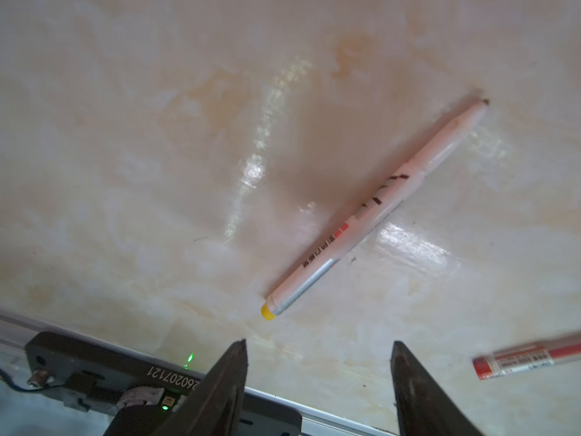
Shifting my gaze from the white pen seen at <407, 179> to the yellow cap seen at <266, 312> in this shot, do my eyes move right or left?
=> left
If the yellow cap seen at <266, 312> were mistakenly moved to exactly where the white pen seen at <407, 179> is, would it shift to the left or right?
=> right
